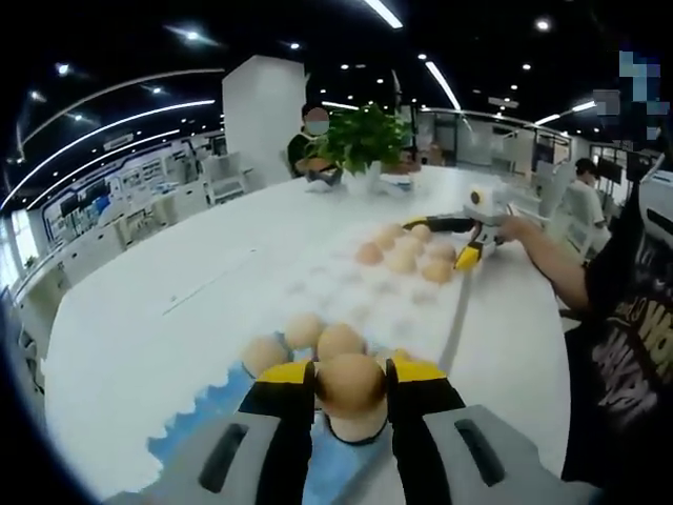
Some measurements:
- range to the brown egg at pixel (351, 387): 9.0 cm.
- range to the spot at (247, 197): 98.6 cm.
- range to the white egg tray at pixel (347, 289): 28.2 cm.
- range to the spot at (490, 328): 23.4 cm.
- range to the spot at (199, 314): 28.7 cm.
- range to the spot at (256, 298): 32.3 cm.
